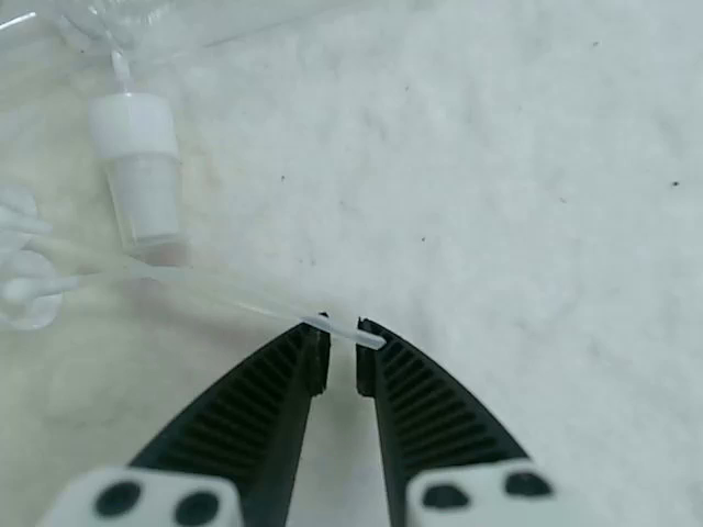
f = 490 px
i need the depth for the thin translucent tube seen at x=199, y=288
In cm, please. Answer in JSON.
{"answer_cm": 17.5}
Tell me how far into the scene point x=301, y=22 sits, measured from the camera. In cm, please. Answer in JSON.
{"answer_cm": 18.4}
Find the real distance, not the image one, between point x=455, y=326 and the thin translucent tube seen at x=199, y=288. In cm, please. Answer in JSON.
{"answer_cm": 9.1}
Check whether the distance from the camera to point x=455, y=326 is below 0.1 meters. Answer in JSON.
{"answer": false}
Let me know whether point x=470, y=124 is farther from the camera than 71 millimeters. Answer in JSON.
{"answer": true}
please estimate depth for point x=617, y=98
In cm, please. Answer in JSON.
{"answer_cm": 17.5}
